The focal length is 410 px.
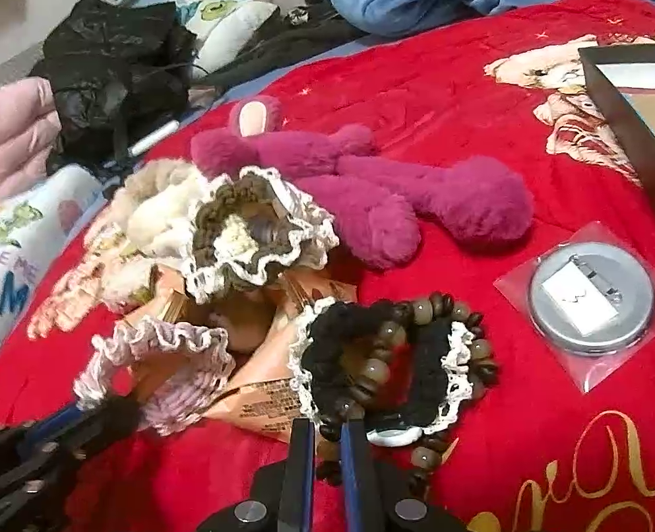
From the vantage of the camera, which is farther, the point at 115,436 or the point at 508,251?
the point at 508,251

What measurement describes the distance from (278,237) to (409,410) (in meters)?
0.089

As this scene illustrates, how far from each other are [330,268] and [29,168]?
3.618ft

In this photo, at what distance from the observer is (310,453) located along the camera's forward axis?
0.095 metres

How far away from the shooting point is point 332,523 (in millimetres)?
124

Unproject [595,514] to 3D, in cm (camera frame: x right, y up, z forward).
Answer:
(8.1, -6.9, 8.4)

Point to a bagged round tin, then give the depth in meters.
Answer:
(591, 297), 0.136 meters

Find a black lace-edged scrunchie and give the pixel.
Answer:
(429, 373)

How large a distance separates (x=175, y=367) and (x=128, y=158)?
0.809 metres

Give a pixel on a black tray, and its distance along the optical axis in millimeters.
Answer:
(654, 195), 149 millimeters

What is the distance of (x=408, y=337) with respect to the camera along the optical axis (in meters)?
0.146

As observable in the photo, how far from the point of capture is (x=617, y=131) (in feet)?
0.640

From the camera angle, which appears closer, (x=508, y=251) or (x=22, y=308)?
(x=508, y=251)

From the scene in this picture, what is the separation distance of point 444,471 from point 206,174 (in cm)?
18.6

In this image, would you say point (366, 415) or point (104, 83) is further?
point (104, 83)

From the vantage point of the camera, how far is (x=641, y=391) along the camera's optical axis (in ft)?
0.339

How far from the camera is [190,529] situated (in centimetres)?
13.9

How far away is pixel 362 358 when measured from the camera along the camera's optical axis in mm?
142

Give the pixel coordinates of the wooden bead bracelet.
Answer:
(376, 367)

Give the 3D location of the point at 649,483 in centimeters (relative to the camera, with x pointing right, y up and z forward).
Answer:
(9.9, -6.0, 8.0)

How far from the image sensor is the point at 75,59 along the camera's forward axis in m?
0.834
